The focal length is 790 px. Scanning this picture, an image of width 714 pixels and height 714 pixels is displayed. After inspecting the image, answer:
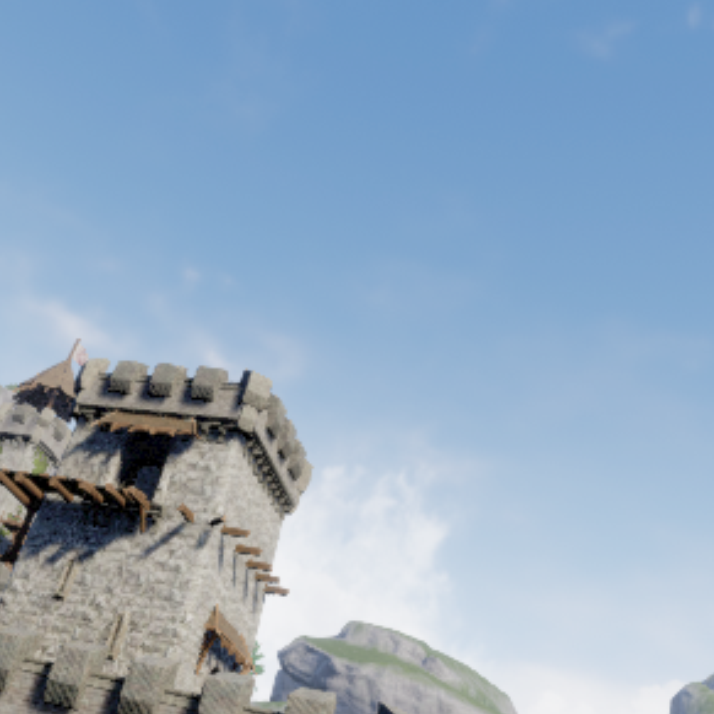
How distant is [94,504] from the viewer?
133ft

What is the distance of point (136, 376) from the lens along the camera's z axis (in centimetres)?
4438

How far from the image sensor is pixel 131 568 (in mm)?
39276

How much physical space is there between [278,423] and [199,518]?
23.8ft

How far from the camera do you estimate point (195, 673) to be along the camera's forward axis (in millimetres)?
38855

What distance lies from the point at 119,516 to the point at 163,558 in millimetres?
3459

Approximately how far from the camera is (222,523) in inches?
1601

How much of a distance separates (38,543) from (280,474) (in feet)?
44.7

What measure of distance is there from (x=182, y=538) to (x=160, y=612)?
130 inches

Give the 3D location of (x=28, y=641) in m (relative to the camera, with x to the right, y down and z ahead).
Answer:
(-12.95, 10.51, 31.93)

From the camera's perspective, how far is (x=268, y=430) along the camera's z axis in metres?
44.6

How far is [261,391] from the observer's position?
42.8 metres

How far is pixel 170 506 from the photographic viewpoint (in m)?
40.6

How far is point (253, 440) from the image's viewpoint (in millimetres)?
43010

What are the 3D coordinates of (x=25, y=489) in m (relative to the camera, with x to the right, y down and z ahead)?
(-17.43, 6.45, 41.21)

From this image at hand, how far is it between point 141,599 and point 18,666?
24.5ft

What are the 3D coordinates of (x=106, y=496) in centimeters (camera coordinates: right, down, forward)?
(-1300, 663, 4080)

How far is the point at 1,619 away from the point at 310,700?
1833cm
